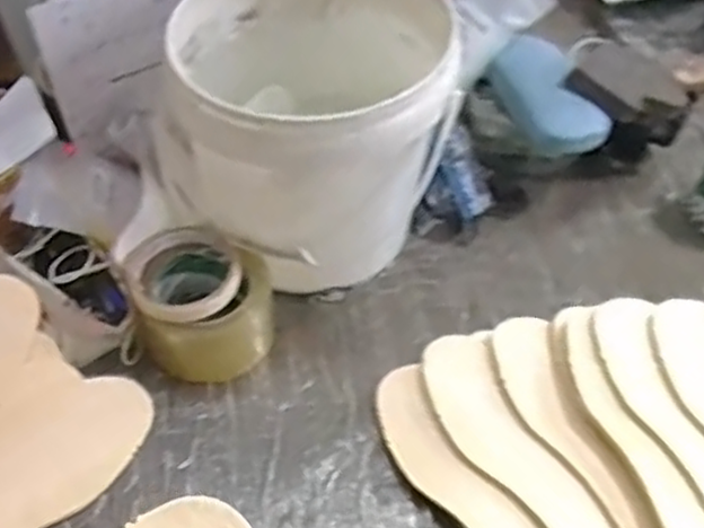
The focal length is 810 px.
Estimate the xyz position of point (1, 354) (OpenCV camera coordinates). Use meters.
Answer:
(-0.278, 0.071, 0.605)

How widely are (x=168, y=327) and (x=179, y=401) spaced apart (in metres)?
0.063

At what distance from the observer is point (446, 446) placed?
58.5cm

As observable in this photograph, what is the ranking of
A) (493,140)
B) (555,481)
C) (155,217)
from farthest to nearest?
(493,140)
(155,217)
(555,481)

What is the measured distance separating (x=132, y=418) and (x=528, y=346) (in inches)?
12.19

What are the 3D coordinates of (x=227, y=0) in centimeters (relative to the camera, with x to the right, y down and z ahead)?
(-10.2, -20.6, 66.4)

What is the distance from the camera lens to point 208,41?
2.191 ft

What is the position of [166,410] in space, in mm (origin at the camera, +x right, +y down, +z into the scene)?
(-148, 116, 617)

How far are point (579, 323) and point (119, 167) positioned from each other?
0.421 meters

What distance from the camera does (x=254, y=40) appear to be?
2.285 ft

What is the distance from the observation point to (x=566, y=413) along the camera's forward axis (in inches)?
23.46

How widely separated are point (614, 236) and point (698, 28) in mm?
295

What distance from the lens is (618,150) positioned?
0.816 meters

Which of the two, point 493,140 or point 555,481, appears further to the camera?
point 493,140

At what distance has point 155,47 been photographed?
68.4 centimetres

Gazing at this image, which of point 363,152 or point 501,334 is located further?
point 501,334

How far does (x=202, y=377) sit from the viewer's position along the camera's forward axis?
2.086 ft

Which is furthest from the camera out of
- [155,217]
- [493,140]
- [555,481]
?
[493,140]

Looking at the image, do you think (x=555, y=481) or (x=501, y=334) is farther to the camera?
(x=501, y=334)

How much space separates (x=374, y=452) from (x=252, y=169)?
8.97 inches

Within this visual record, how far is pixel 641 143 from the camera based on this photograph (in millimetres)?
811

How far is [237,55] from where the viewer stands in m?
0.696

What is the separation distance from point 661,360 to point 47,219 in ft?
1.575
